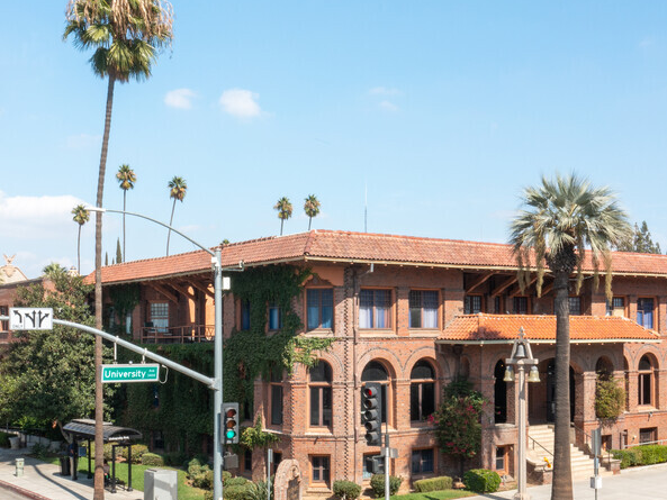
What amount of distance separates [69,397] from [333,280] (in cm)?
1655

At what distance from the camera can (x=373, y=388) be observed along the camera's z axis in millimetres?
23366

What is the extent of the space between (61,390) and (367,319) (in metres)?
17.0

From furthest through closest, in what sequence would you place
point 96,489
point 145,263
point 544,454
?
1. point 145,263
2. point 544,454
3. point 96,489

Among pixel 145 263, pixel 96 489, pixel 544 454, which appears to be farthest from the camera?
pixel 145 263

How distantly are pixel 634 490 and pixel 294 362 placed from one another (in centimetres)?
1495

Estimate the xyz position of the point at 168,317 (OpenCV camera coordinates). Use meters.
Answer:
(-8.93, 3.66, 43.75)

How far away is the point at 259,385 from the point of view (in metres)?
33.9

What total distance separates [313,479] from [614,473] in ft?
47.1

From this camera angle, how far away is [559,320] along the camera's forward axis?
28.7 meters

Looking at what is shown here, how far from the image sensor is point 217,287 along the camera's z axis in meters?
25.8

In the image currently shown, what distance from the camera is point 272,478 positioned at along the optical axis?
103ft

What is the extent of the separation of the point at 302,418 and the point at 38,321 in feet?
41.8

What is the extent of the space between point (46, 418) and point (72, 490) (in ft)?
25.2

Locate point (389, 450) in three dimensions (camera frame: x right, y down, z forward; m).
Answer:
(1.70, 6.07, 24.37)

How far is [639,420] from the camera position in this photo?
4149 cm

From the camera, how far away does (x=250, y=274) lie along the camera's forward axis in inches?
1371

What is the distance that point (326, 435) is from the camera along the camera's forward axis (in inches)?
1261

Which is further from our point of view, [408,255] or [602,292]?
[602,292]

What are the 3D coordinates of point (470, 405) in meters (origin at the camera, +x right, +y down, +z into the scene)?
(5.73, 6.48, 33.65)

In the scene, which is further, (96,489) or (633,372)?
(633,372)

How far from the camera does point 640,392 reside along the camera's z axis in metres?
42.9

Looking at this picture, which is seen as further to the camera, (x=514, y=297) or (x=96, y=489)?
(x=514, y=297)
